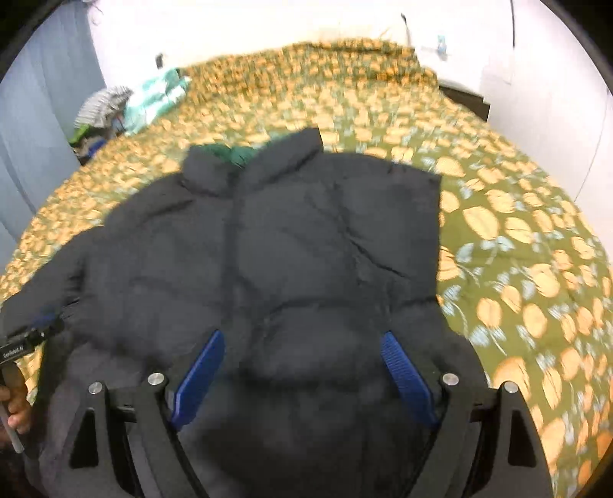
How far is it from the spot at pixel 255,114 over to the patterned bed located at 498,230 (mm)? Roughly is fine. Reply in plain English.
Best guess: 643 mm.
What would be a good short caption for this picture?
Black jacket laid out on a bed
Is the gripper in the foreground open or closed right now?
The gripper is open, with its two blue-padded fingers spread apart.
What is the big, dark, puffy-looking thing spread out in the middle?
A black jacket
